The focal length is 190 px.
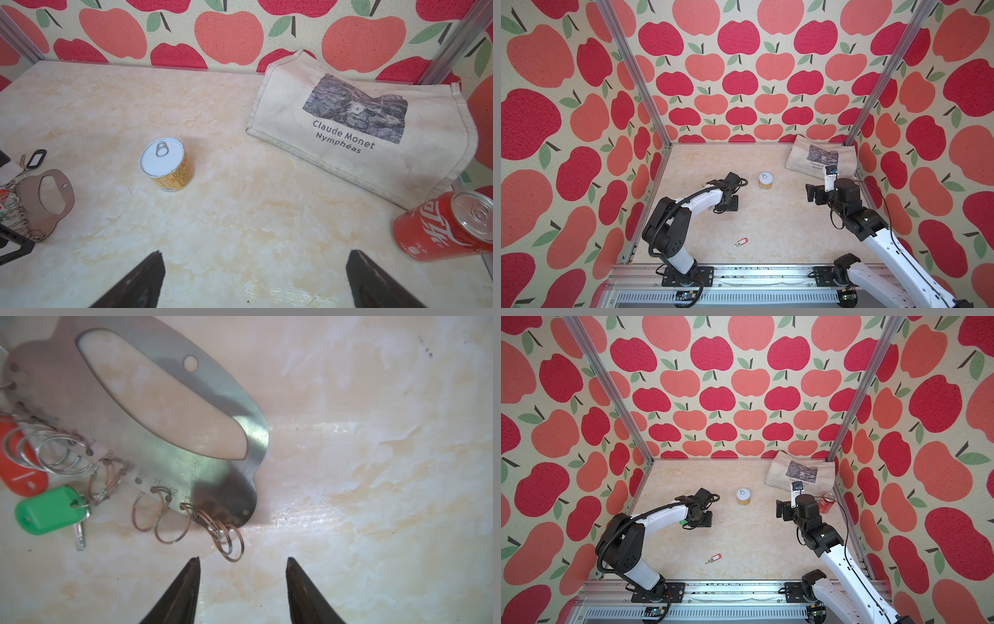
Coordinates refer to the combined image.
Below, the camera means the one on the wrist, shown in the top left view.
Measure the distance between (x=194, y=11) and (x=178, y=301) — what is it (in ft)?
1.87

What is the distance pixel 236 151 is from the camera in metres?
0.41

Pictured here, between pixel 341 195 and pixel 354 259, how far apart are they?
28.1 centimetres

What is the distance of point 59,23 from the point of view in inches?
22.73

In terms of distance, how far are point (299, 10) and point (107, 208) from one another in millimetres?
559

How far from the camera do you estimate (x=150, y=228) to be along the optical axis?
0.34 metres

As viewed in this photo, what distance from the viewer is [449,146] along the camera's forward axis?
0.28 metres

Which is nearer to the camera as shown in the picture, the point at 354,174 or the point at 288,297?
the point at 288,297

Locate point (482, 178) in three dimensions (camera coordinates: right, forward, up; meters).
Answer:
(0.446, 0.343, -0.044)

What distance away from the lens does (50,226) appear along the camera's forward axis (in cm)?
35.3

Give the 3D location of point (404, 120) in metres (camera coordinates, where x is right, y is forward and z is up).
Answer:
(0.265, 0.310, 0.053)

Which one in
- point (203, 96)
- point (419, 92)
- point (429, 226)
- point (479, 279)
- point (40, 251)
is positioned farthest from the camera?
point (203, 96)

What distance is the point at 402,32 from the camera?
0.43 m

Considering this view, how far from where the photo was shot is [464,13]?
0.38 m

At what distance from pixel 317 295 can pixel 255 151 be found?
249mm

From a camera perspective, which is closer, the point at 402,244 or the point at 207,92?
the point at 402,244

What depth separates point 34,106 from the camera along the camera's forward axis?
0.53 metres
